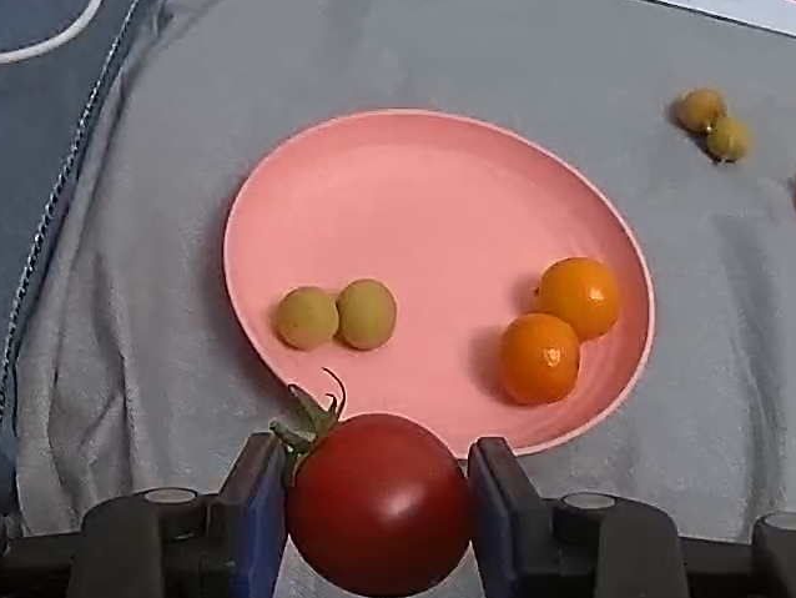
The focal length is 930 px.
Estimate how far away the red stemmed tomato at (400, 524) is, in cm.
14.1
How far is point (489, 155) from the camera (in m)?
0.484
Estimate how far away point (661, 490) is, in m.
0.386
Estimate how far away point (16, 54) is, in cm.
29.5
